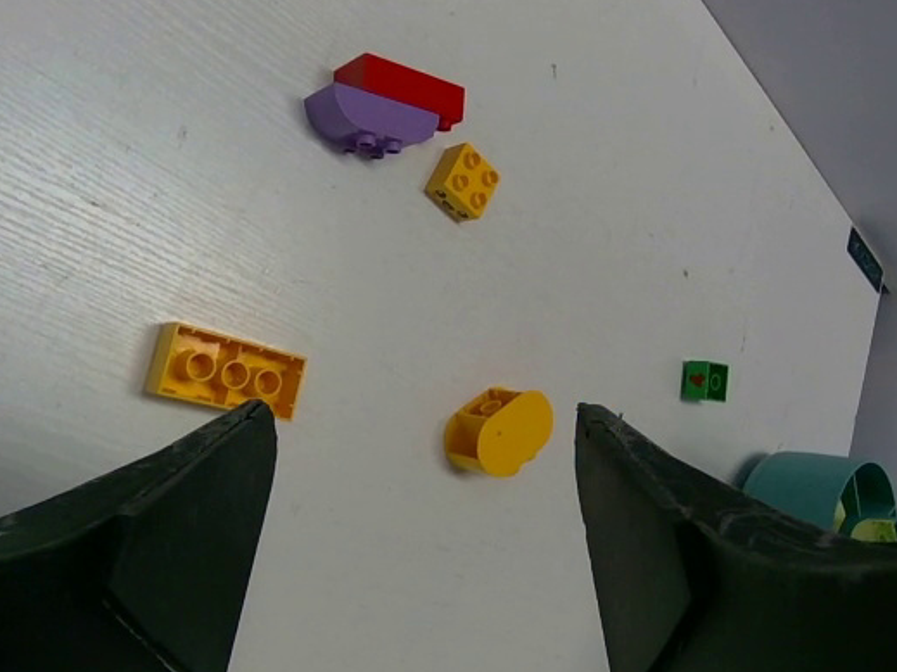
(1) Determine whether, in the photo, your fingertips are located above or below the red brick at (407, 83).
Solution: Below.
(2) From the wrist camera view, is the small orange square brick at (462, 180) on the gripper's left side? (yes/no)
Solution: No.
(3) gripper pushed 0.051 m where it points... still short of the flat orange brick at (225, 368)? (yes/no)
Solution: Yes.
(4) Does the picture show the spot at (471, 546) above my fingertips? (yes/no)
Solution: No.
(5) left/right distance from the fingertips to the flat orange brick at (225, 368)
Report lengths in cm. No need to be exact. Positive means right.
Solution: -9
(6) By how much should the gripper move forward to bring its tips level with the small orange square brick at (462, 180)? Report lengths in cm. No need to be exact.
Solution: 23
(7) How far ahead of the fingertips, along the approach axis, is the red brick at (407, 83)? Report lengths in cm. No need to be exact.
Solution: 24
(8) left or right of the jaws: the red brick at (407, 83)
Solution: left
